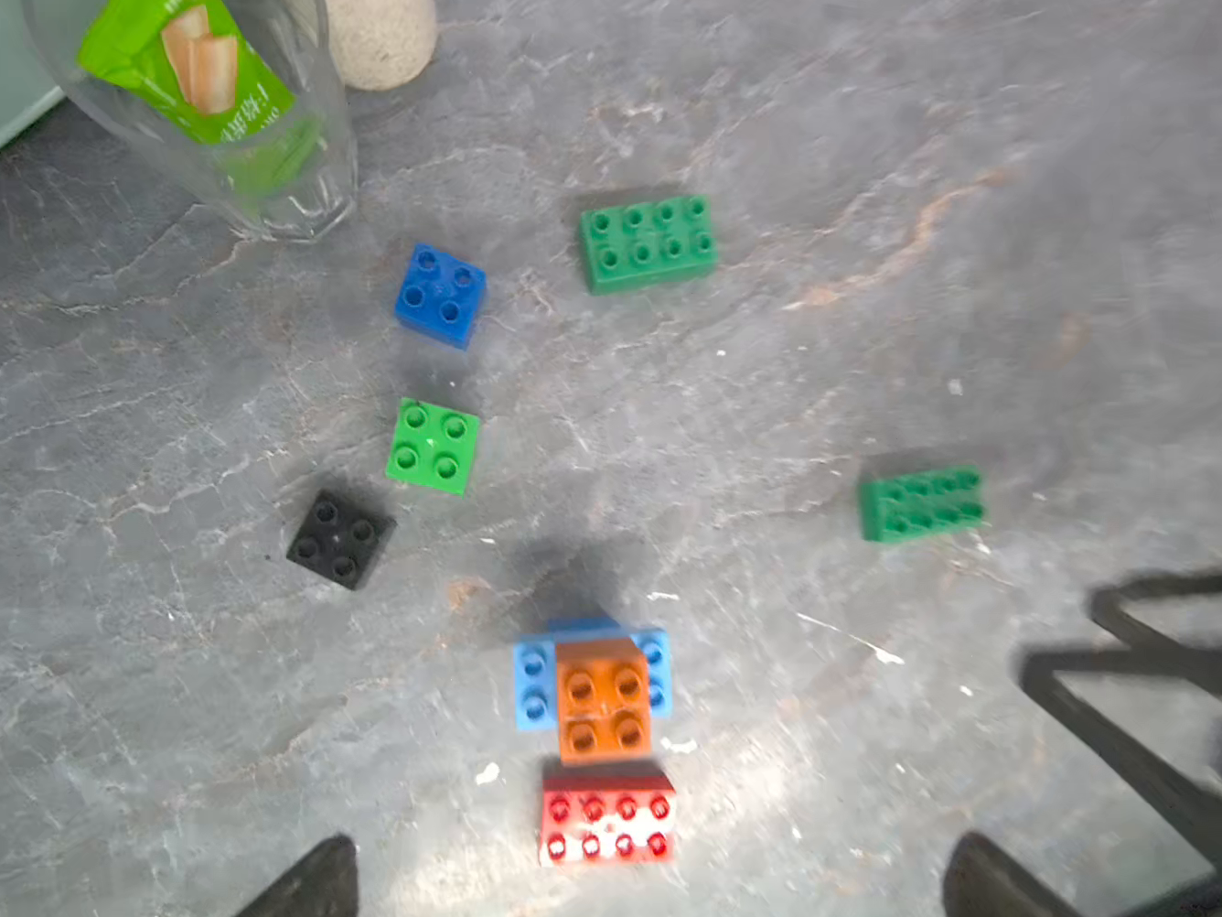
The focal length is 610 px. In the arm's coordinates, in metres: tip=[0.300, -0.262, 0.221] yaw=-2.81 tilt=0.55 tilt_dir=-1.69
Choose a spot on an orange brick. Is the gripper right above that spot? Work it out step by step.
Orange brick: at (604, 703)
Spot straight below the gripper: (556, 684)
Error right in the image ≈ 0.017 m
Error up in the image ≈ -0.007 m
Image right, in the arm's axes = (cos(yaw), sin(yaw)) = (cos(-2.81), sin(-2.81)) = (-0.946, -0.326)
Image up, in the arm's axes = (-sin(yaw), cos(yaw)) = (0.326, -0.946)
Move = error right · image right + error up · image up = 0.017 · (-0.946, -0.326) + (-0.007) · (0.326, -0.946) = (-0.018, 0.001) m
Target = tip + move = (0.300, -0.262) + (-0.018, 0.001) = (0.282, -0.261) m
Distance to move = √((-0.018)² + 0.001²) = 0.018 m
Lined up (within 0.02 m)? 0.018 < 0.02, so yes
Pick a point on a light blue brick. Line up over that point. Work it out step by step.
Light blue brick: at (535, 689)
Spot straight below the gripper: (556, 684)
Error right in the image ≈ -0.004 m
Error up in the image ≈ -0.010 m
Image right, in the arm's axes = (cos(yaw), sin(yaw)) = (cos(-2.81), sin(-2.81)) = (-0.946, -0.326)
Image up, in the arm's axes = (-sin(yaw), cos(yaw)) = (0.326, -0.946)
Move = error right · image right + error up · image up = -0.004 · (-0.946, -0.326) + (-0.010) · (0.326, -0.946) = (0.001, 0.011) m
Target = tip + move = (0.300, -0.262) + (0.001, 0.011) = (0.301, -0.251) m
Distance to move = √(0.001² + 0.011²) = 0.011 m
Lined up before the move (within 0.02 m)? 0.011 < 0.02, so yes
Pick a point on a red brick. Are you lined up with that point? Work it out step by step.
Red brick: at (608, 826)
Spot straight below the gripper: (556, 684)
Error right in the image ≈ 0.033 m
Error up in the image ≈ -0.081 m
Image right, in the arm's axes = (cos(yaw), sin(yaw)) = (cos(-2.81), sin(-2.81)) = (-0.946, -0.326)
Image up, in the arm's axes = (-sin(yaw), cos(yaw)) = (0.326, -0.946)
Move = error right · image right + error up · image up = 0.033 · (-0.946, -0.326) + (-0.081) · (0.326, -0.946) = (-0.058, 0.066) m
Target = tip + move = (0.300, -0.262) + (-0.058, 0.066) = (0.242, -0.196) m
Distance to move = √((-0.058)² + 0.066²) = 0.088 m
Lined up (within 0.02 m)? 0.088 ≥ 0.02, so no
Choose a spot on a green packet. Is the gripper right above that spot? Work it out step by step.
Green packet: at (183, 53)
Spot straight below the gripper: (556, 684)
Error right in the image ≈ -0.123 m
Error up in the image ≈ 0.204 m
Image right, in the arm's axes = (cos(yaw), sin(yaw)) = (cos(-2.81), sin(-2.81)) = (-0.946, -0.326)
Image up, in the arm's axes = (-sin(yaw), cos(yaw)) = (0.326, -0.946)
Move = error right · image right + error up · image up = -0.123 · (-0.946, -0.326) + 0.204 · (0.326, -0.946) = (0.183, -0.153) m
Target = tip + move = (0.300, -0.262) + (0.183, -0.153) = (0.483, -0.415) m
Distance to move = √(0.183² + (-0.153)²) = 0.239 m
Lined up (within 0.02 m)? 0.239 ≥ 0.02, so no
